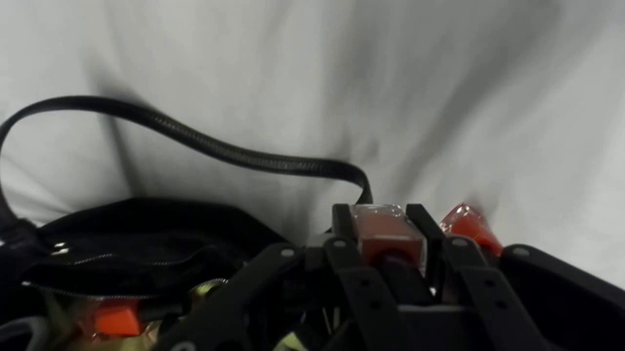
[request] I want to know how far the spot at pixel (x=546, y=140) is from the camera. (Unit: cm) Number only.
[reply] 26.4
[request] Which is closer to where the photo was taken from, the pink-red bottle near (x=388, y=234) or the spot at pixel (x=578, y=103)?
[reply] pink-red bottle near (x=388, y=234)
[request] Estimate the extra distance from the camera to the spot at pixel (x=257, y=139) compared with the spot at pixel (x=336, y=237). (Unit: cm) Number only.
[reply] 14.9
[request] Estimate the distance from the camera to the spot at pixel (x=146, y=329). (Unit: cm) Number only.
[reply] 29.1
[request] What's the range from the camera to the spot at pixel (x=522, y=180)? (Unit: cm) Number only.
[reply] 28.1
